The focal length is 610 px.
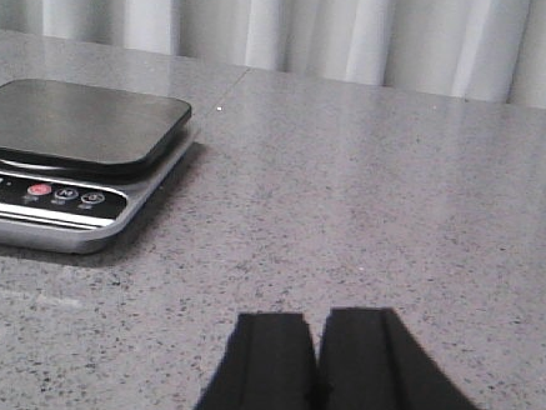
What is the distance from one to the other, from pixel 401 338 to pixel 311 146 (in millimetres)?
430

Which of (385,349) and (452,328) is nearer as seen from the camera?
(385,349)

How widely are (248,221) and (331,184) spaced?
9.6 cm

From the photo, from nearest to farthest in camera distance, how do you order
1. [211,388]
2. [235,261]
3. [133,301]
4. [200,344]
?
[211,388]
[200,344]
[133,301]
[235,261]

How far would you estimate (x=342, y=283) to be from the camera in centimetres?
33.1

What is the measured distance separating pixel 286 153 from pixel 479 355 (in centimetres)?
26.1

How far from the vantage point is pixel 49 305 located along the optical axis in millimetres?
288

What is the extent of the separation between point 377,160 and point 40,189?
0.28 meters

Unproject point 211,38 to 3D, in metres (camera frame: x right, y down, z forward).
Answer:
(-0.079, -0.217, 0.800)

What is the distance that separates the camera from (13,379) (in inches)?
9.61

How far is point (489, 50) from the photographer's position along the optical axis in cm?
74.5

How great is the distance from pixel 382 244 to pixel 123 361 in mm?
179

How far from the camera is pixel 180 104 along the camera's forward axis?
1.525 ft

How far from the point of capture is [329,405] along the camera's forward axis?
8.7 centimetres

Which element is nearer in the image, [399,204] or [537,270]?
[537,270]

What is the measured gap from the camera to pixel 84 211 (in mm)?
326

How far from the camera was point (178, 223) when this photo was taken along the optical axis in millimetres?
372

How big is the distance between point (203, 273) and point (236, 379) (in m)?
0.23

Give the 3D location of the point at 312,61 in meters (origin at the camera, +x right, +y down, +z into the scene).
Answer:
(0.052, -0.184, 0.786)

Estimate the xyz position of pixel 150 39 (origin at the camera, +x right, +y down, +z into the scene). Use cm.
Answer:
(-15.6, -21.2, 79.4)

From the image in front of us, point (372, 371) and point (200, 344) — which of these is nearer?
point (372, 371)

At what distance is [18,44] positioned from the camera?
29.06 inches

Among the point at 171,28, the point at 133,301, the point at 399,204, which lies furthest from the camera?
the point at 171,28
